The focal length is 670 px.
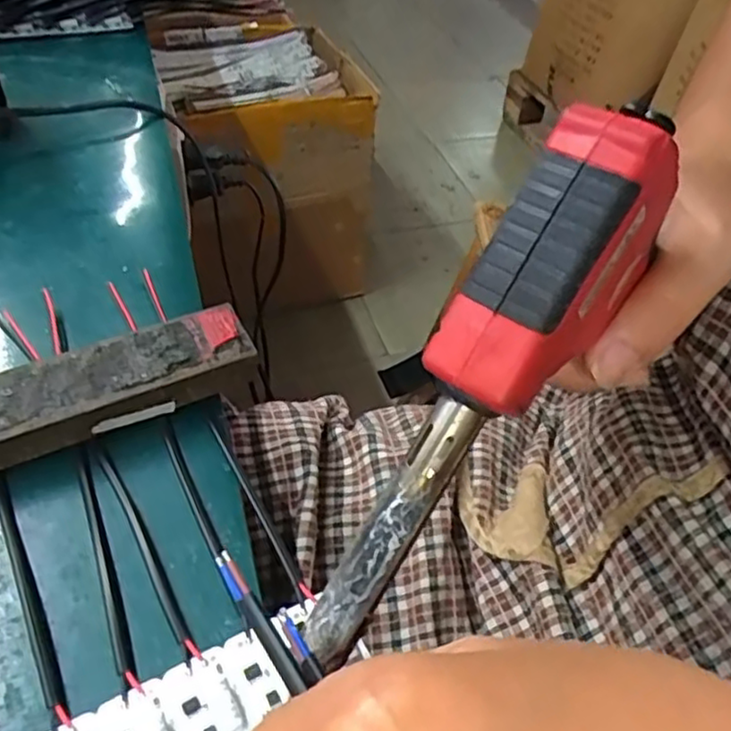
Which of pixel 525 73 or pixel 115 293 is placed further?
pixel 525 73

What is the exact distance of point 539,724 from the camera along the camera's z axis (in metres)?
0.113

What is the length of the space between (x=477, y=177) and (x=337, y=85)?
2.530 feet

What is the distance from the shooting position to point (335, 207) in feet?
4.226

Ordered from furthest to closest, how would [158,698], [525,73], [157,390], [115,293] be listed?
[525,73] → [115,293] → [157,390] → [158,698]

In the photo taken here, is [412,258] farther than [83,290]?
Yes

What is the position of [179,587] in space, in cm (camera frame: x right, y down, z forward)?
(-6.3, 7.5, 22.7)

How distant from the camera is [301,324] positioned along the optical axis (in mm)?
1377

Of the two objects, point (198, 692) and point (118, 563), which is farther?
point (118, 563)

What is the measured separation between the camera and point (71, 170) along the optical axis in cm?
40.2

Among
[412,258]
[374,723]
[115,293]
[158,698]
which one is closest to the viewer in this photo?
[374,723]

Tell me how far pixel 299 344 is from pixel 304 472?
3.349 feet

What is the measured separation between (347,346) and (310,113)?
0.442 meters

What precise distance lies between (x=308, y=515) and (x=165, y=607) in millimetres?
88

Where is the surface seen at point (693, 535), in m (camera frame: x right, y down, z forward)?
(0.116, 0.060, 0.242)

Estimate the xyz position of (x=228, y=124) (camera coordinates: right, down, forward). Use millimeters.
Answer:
(-221, -388, 1079)

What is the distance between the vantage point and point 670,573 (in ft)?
0.823

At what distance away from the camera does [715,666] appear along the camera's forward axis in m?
0.229

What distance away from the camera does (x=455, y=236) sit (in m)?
1.693

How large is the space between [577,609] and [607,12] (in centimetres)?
165.2

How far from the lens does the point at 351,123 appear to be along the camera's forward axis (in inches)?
44.74

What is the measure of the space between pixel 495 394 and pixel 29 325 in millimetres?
238

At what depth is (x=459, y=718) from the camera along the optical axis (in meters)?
0.112
